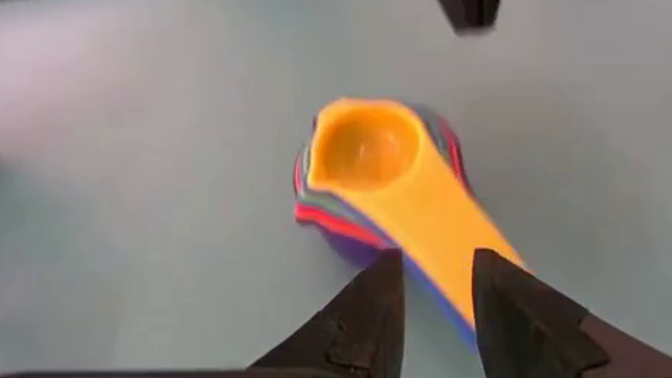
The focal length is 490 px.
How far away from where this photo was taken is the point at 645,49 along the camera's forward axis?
30.6 centimetres

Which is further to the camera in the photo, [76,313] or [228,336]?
[76,313]

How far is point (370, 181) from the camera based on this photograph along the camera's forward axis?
222mm

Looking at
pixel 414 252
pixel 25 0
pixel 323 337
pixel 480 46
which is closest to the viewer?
pixel 323 337

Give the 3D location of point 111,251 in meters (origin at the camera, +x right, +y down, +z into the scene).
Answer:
(-0.136, 0.038, 0.319)

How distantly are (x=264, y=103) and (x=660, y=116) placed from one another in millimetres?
262

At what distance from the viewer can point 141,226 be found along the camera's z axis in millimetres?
324

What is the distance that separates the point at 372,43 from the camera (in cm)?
37.1

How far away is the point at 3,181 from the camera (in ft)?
1.243

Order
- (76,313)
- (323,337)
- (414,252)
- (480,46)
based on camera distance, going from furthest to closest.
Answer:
1. (480,46)
2. (76,313)
3. (414,252)
4. (323,337)

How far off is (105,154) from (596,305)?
0.333 meters

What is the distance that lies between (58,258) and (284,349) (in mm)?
309

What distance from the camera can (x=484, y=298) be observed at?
8.7 cm

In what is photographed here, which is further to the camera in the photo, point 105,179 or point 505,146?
point 105,179

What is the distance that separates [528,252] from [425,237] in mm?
86

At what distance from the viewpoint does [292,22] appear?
40.7cm

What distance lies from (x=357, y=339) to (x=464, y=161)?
0.790 ft

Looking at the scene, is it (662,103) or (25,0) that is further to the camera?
(25,0)

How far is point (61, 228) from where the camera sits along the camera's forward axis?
1.115 feet

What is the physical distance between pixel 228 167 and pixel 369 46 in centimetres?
13.8

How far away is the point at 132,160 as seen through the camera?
1.181ft

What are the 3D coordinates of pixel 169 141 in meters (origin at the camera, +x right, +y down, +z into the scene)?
(-0.116, -0.033, 0.361)

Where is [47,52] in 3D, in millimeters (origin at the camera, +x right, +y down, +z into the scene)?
(-251, -120, 461)
